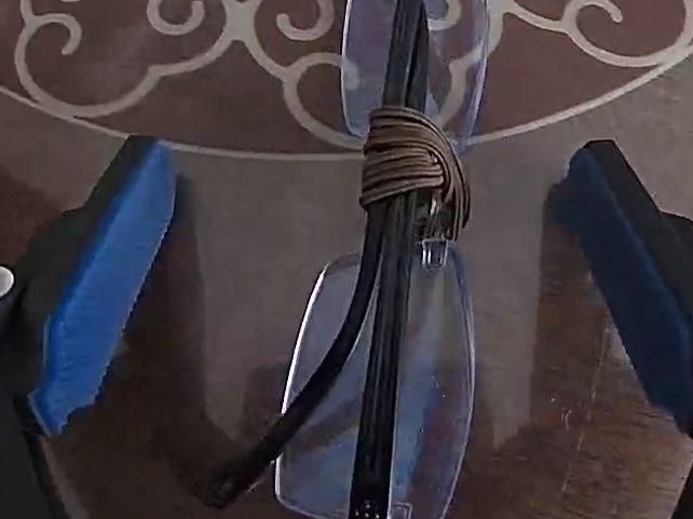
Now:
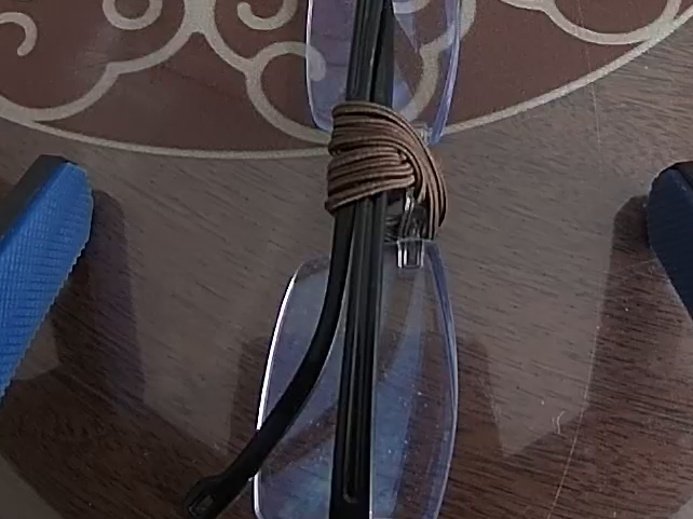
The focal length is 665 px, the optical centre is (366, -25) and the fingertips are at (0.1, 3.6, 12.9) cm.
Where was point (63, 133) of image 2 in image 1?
[104, 129]
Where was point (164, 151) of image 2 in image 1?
[202, 150]
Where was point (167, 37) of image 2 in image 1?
[209, 43]
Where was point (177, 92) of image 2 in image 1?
[216, 95]
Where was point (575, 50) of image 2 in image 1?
[594, 70]
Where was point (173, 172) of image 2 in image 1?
[210, 170]
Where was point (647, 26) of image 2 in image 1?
[663, 50]
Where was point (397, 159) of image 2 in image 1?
[429, 159]
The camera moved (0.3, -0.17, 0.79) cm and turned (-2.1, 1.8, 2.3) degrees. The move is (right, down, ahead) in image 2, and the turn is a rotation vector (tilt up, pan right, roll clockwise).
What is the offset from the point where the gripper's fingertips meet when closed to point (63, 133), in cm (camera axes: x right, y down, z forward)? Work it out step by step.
Match in image 1: (104, 129)
Lens distortion: too large to triangulate
Estimated depth: about 12.1 cm
Right of the camera: about -6.1 cm
Down from the camera: about 3.2 cm
From the fingertips = (right, down, depth) - fingertips = (-6.1, 3.2, 12.1) - (0.1, 3.6, 12.9) = (-6.2, -0.4, -0.8) cm
Between the fingers? no
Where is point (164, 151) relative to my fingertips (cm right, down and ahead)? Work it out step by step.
Match in image 1: (202, 150)
Lens distortion: too large to triangulate
Estimated depth: about 11.9 cm
Right of the camera: about -3.8 cm
Down from the camera: about 3.3 cm
From the fingertips = (right, down, depth) - fingertips = (-3.8, 3.3, 11.9) - (0.1, 3.6, 12.9) = (-3.9, -0.3, -1.0) cm
Between the fingers? maybe
